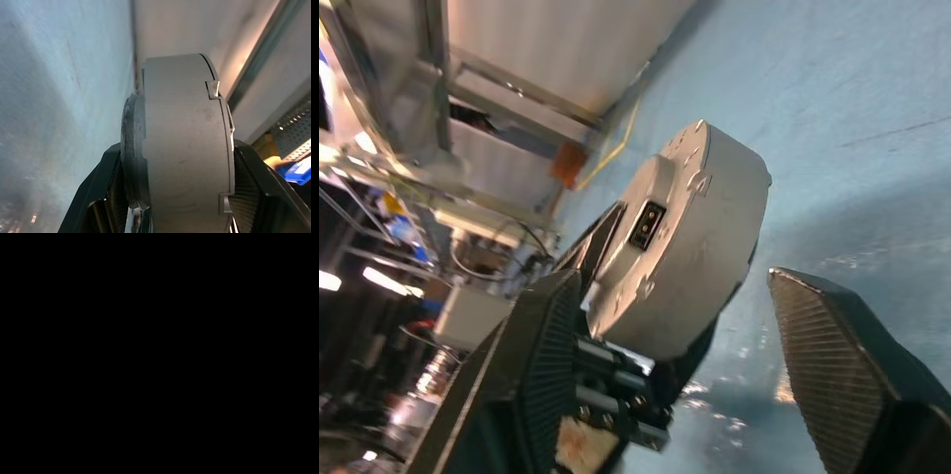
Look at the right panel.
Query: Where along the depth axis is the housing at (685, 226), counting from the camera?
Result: 93mm, roughly.
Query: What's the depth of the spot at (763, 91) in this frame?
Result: I'd say 323mm.
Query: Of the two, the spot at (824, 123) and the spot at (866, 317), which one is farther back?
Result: The spot at (824, 123) is the more distant one.
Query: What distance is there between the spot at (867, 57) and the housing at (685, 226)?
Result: Estimated: 204mm.
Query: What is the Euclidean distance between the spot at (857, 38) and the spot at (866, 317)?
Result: Somewhere around 233mm.
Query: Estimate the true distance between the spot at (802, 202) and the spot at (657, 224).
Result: About 148mm apart.
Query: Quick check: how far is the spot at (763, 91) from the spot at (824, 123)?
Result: The distance is about 105mm.
